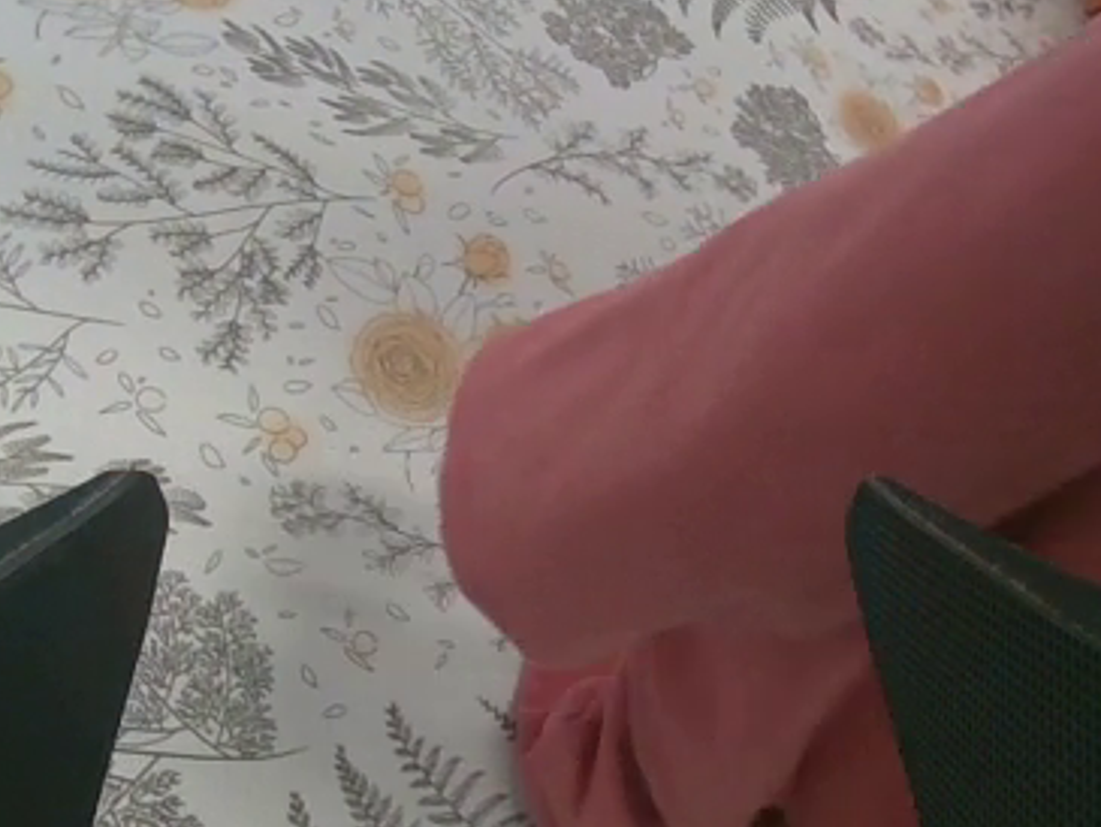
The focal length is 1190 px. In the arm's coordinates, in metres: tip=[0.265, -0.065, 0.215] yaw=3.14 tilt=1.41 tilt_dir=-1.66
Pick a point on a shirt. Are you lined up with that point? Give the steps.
Shirt: pixel (984, 351)
Spot straight below the gripper: (147, 763)
Error right in the picture ≈ 0.076 m
Error up in the picture ≈ 0.033 m
Picture right, in the arm's axes = (cos(yaw), sin(yaw)) = (cos(3.14), sin(3.14)) = (-1.000, 0.002)
Picture up, in the arm's axes = (-sin(yaw), cos(yaw)) = (-0.002, -1.000)
Move = error right × picture right + error up × picture up = 0.076 × (-1.000, 0.002) + 0.033 × (-0.002, -1.000) = (-0.076, -0.033) m
Target = tip + move = (0.265, -0.065) + (-0.076, -0.033) = (0.189, -0.098) m
Length of the move = √((-0.076)² + (-0.033)²) = 0.083 m
Lined up (within 0.02 m)? 0.083 ≥ 0.02, so no
